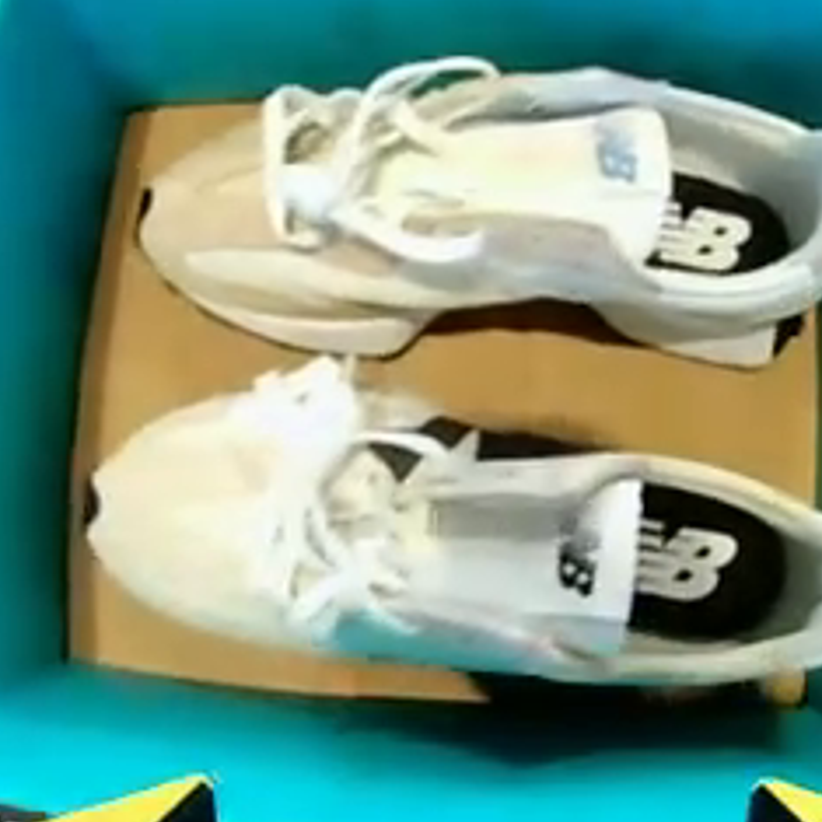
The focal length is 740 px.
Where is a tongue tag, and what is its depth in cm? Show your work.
Position in the image: (550, 564)
Edges: (436, 552), (635, 570)
Size in pixels = √((635 − 436)² + (570 − 552)²) = 200 px
Actual size ≈ 6.2 cm
Distance from the camera = focal length × actual size ÷ size in pixels = 740 × 6.2 ÷ 200 = 22.9 cm
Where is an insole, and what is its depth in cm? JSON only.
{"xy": [722, 232], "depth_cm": 28.3}
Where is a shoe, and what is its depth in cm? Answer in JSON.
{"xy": [456, 187], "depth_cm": 22.4}
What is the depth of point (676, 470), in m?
0.24
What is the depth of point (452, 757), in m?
0.25
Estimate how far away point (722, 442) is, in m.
0.33
